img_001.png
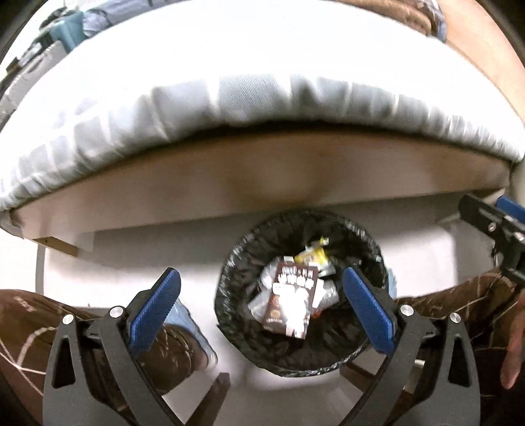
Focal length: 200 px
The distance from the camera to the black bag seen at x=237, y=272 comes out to 29.8cm.
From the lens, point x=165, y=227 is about 59.7cm away.
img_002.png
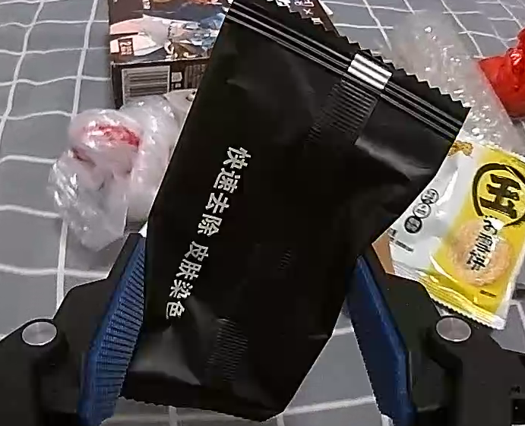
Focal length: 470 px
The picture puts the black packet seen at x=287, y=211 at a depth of 10.9cm.
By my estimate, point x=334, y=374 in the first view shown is 42.3cm from the camera.
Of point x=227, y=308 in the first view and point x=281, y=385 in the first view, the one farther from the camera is point x=281, y=385 in the first view.
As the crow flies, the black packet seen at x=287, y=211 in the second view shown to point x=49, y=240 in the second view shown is 16.5cm.
